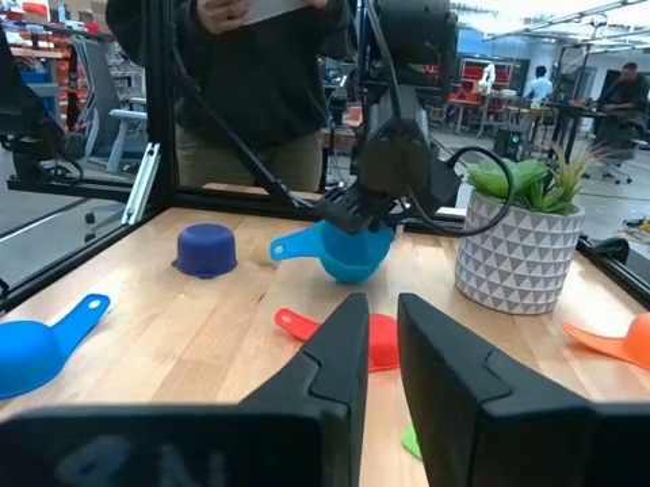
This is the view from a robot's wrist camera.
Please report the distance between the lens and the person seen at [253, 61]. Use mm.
I'd estimate 830mm.
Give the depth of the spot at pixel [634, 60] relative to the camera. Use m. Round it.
4.03m from the camera.
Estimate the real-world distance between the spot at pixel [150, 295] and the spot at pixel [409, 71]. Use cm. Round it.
About 35cm, straight-line.
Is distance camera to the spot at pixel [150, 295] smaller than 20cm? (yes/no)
no
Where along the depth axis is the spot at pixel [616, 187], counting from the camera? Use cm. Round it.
430cm.
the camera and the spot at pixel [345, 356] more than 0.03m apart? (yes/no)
yes
